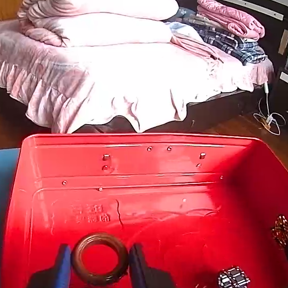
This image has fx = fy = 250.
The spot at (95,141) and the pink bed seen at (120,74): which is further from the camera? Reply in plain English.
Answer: The pink bed seen at (120,74), it's more distant.
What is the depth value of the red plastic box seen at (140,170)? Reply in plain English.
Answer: Maybe 9.7 in.
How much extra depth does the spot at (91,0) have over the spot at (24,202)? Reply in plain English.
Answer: The spot at (91,0) sits 26.0 in further back.
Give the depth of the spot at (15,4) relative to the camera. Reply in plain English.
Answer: The spot at (15,4) sits about 96.9 in away.
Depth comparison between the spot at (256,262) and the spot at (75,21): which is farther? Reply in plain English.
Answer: The spot at (75,21) is deeper.
